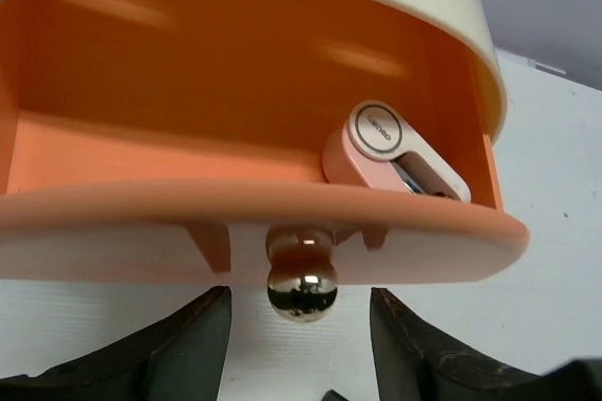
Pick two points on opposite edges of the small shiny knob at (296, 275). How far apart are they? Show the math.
True size ≈ 2.0 cm
Opposite edges: (269, 275), (336, 275)
Size in pixels = 336 − 269 = 67 px
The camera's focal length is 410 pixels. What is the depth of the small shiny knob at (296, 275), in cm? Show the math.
Distance from the camera = focal length × true size ÷ size in pixels = 410 × 2.0 ÷ 67 = 12.2 cm
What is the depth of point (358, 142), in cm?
15.8
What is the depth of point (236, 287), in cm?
33.3
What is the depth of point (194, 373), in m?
0.106
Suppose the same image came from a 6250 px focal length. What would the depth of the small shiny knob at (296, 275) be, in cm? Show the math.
Distance from the camera = focal length × true size ÷ size in pixels = 6250 × 2.0 ÷ 67 = 186.6 cm
